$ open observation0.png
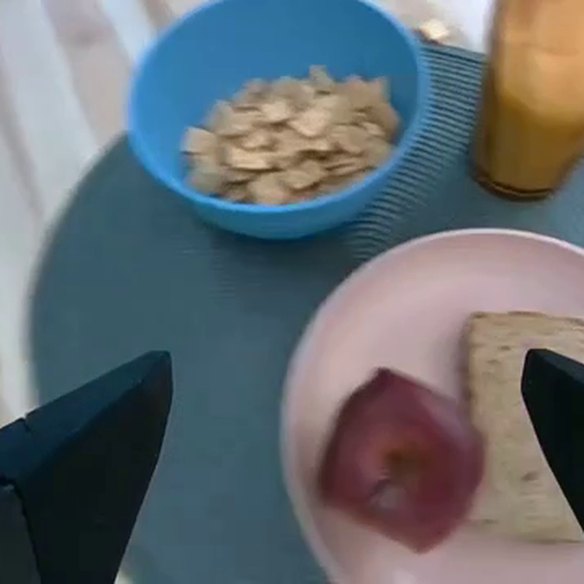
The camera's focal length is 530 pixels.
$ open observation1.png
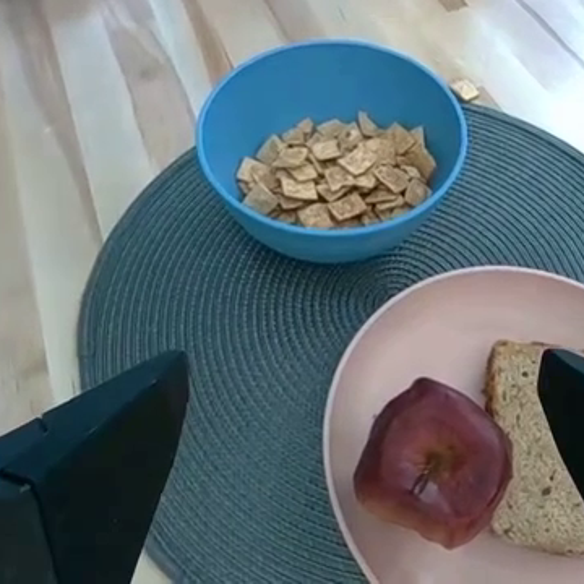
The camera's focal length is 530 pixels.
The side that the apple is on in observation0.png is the right.
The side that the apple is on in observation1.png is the right.
